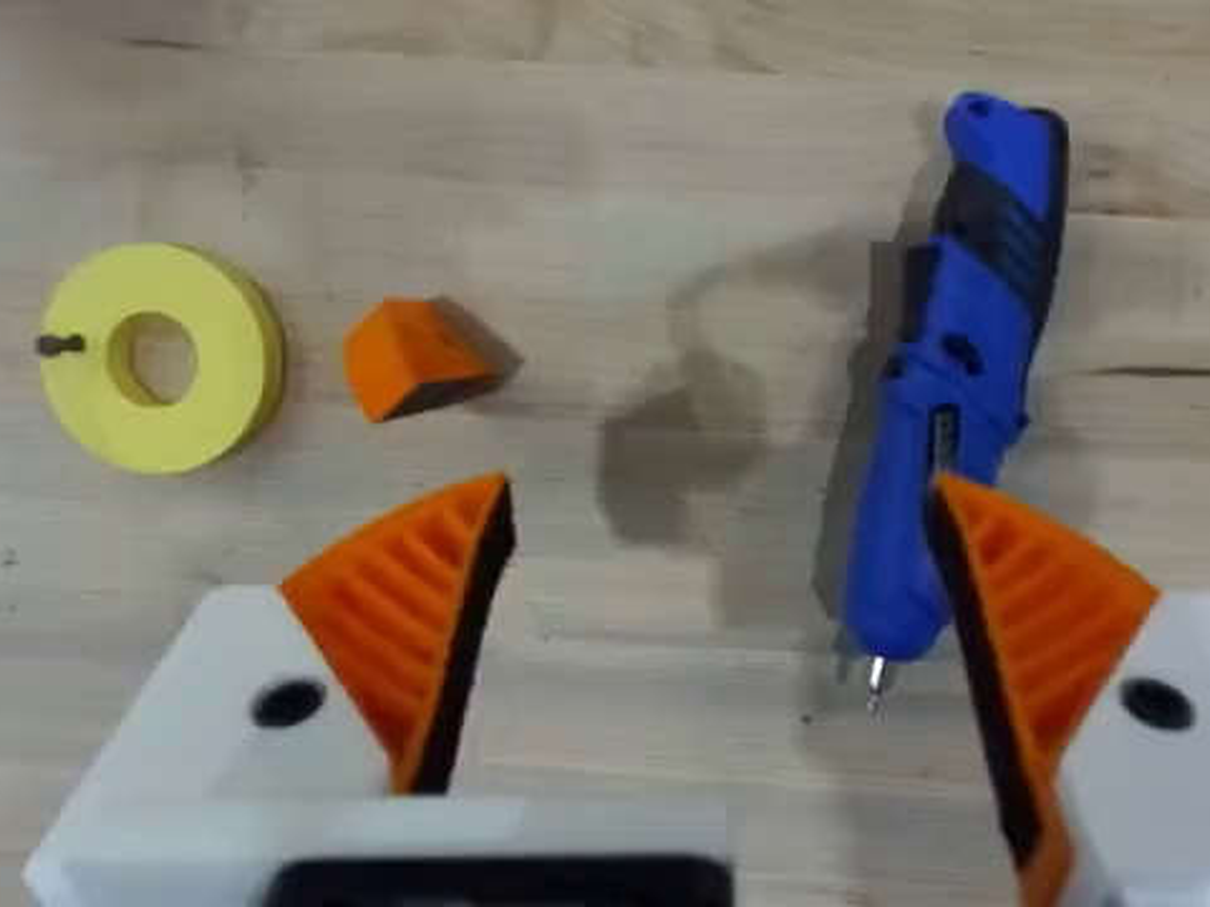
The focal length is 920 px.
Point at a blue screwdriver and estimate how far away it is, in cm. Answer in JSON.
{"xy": [964, 379], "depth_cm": 32.1}
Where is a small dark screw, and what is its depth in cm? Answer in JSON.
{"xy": [54, 346], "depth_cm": 34.5}
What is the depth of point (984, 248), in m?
0.319
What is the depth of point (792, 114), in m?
0.351
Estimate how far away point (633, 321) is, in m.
0.363
